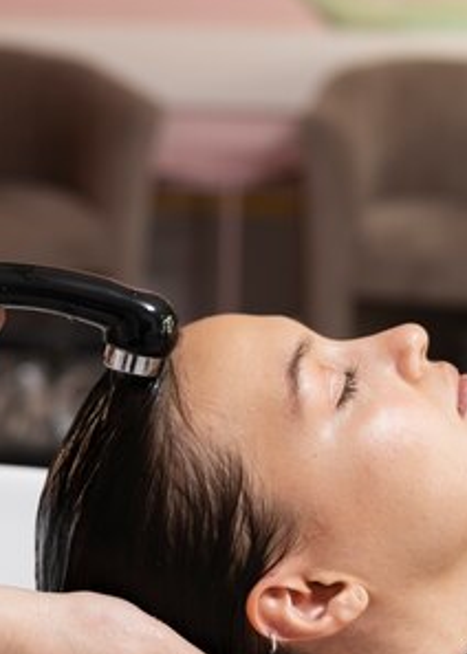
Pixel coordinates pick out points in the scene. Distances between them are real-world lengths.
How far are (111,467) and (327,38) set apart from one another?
3.62 metres

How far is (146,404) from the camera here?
1.23 meters

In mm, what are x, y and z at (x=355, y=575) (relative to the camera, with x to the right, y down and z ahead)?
(85, 173, 1227)

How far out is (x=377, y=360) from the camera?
4.22 feet

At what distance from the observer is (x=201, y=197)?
4.67m

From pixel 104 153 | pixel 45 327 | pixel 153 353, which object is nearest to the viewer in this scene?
pixel 153 353

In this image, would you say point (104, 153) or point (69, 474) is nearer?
point (69, 474)

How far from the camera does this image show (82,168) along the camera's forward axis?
4.39 metres

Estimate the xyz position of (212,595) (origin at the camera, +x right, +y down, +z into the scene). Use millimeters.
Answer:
(-14, 185, 1215)

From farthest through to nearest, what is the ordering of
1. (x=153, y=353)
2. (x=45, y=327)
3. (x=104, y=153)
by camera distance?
(x=104, y=153) → (x=45, y=327) → (x=153, y=353)

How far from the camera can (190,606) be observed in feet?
3.97

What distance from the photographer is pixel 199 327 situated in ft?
4.24

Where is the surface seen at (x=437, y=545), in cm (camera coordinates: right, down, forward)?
(14, 15, 123)

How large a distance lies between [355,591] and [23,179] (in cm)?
336

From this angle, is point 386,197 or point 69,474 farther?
point 386,197

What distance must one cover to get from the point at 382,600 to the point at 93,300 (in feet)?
0.99

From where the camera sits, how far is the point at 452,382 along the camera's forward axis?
1299mm

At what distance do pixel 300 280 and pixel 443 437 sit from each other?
11.2 ft

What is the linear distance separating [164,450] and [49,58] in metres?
3.38

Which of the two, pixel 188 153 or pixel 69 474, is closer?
pixel 69 474

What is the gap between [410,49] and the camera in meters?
4.74

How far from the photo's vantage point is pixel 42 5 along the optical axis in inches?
184

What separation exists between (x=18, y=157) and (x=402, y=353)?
3270 millimetres
